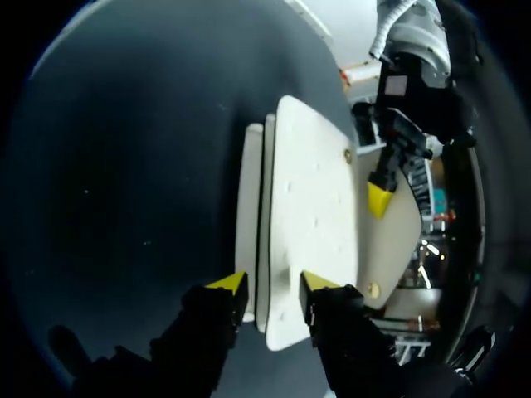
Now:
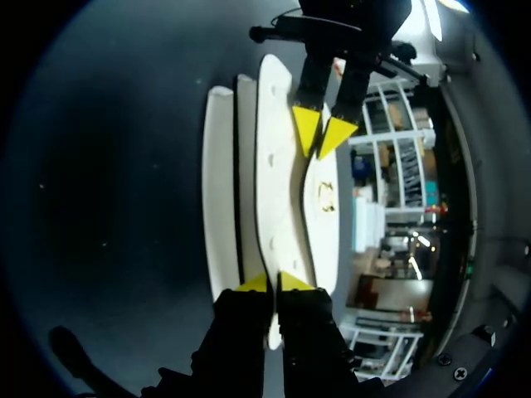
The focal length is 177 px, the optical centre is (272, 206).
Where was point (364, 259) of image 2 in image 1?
hidden
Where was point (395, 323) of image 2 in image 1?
[403, 332]
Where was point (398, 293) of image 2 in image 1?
[407, 302]
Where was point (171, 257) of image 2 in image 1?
[202, 256]
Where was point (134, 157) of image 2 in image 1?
[173, 174]
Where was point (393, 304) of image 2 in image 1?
[402, 313]
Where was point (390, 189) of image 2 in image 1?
hidden
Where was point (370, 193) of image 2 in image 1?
hidden
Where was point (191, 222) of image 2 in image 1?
[219, 228]
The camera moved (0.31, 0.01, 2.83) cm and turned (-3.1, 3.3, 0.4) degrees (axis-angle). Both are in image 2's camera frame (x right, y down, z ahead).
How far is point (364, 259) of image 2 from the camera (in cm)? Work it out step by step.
Match in image 1: hidden, so can't triangulate
Depth by eye: about 415.3 cm
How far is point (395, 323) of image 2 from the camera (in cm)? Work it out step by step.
Match in image 1: (403, 332)
Lens distortion: too large to triangulate
Depth by eye: about 181.5 cm
